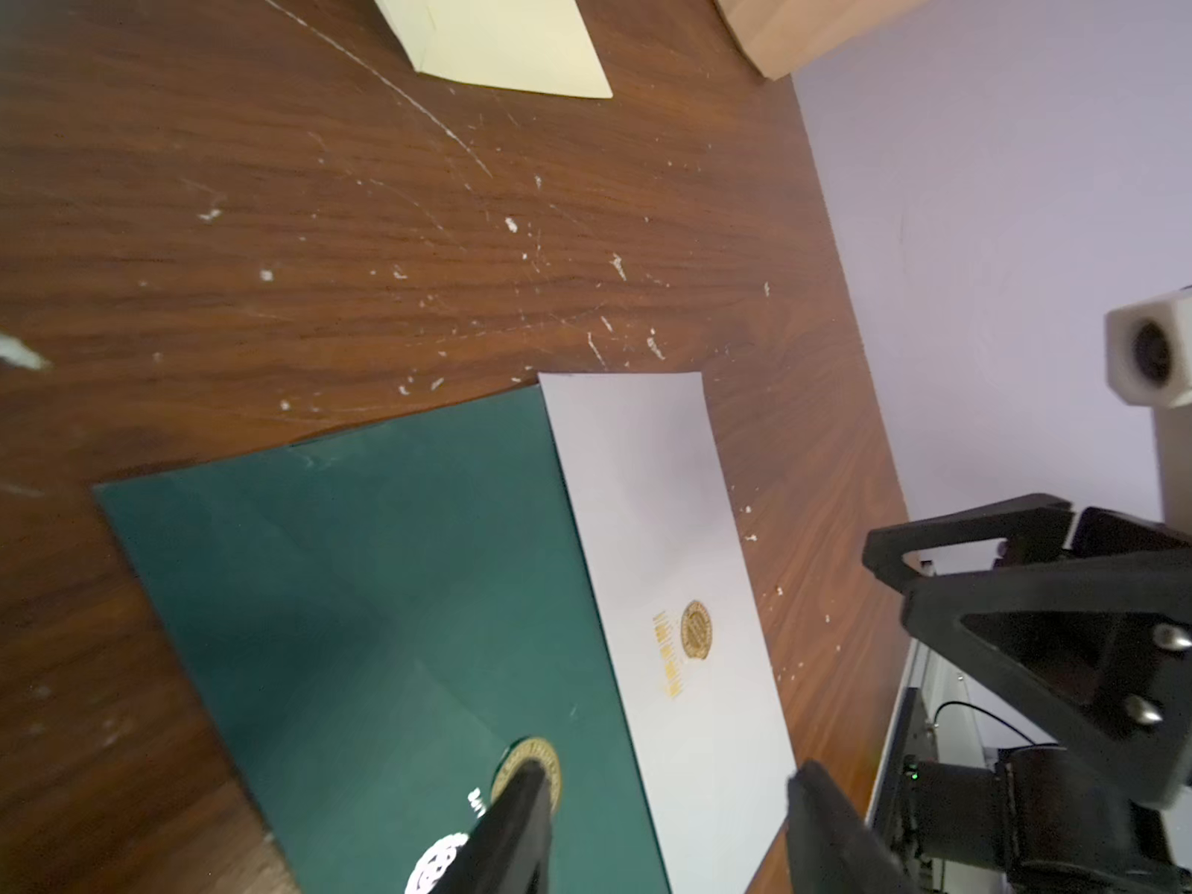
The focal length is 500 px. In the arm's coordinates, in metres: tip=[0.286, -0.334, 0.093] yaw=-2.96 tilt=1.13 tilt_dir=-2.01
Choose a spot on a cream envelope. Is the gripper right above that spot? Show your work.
Cream envelope: at (632, 433)
Where the gripper would land: (463, 745)
Gap right in the image ≈ 0.056 m
Gap up in the image ≈ 0.107 m
Image right, in the arm's axes = (cos(yaw), sin(yaw)) = (cos(-2.96), sin(-2.96)) = (-0.984, -0.181)
Image up, in the arm's axes = (-sin(yaw), cos(yaw)) = (0.181, -0.984)
Move = gap right × image right + gap up × image up = 0.056 × (-0.984, -0.181) + 0.107 × (0.181, -0.984) = (-0.036, -0.115) m
Target = tip + move = (0.286, -0.334) + (-0.036, -0.115) = (0.250, -0.449) m
Length of the move = √((-0.036)² + (-0.115)²) = 0.121 m
Lined up (within 0.02 m)? 0.121 ≥ 0.02, so no
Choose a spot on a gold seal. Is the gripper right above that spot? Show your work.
Gold seal: at (696, 631)
Where the gripper would land: (463, 745)
Gap right in the image ≈ 0.107 m
Gap up in the image ≈ 0.035 m
Image right, in the arm's axes = (cos(yaw), sin(yaw)) = (cos(-2.96), sin(-2.96)) = (-0.984, -0.181)
Image up, in the arm's axes = (-sin(yaw), cos(yaw)) = (0.181, -0.984)
Move = gap right × image right + gap up × image up = 0.107 × (-0.984, -0.181) + 0.035 × (0.181, -0.984) = (-0.099, -0.054) m
Target = tip + move = (0.286, -0.334) + (-0.099, -0.054) = (0.187, -0.388) m
Length of the move = √((-0.099)² + (-0.054)²) = 0.113 m
Lined up (within 0.02 m)? 0.113 ≥ 0.02, so no
